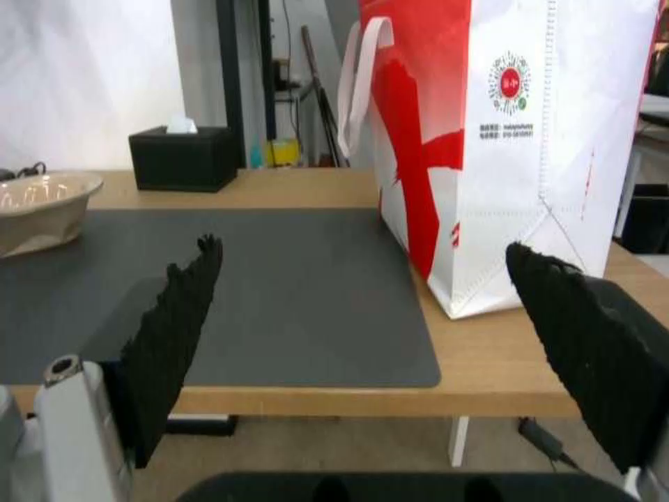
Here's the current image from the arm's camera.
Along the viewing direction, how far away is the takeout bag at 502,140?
13.8 in

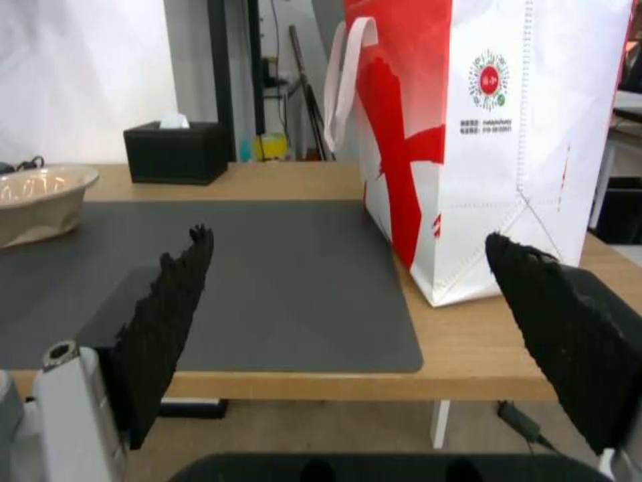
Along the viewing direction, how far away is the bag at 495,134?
13.9 in

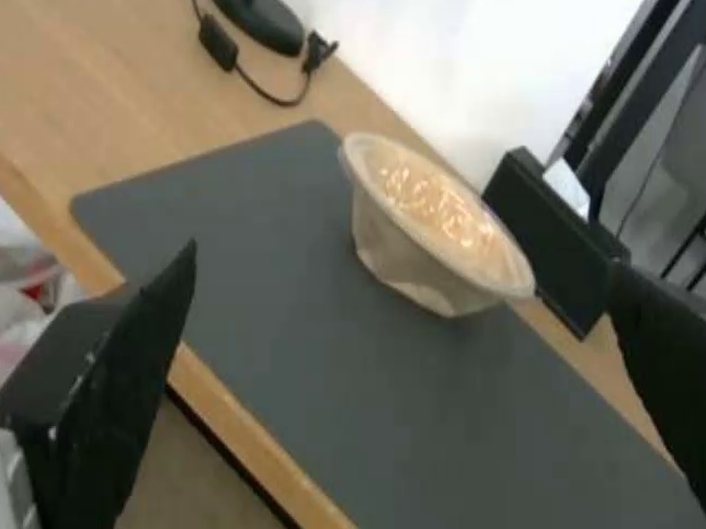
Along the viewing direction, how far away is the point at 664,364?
4.0 in

